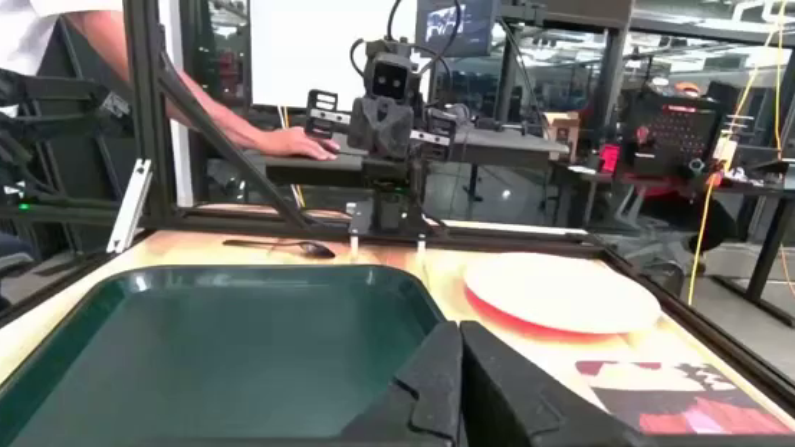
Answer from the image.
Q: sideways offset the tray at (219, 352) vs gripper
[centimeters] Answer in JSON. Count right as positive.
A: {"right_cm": -19.4}
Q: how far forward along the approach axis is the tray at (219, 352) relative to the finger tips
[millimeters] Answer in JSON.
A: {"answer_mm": 273}
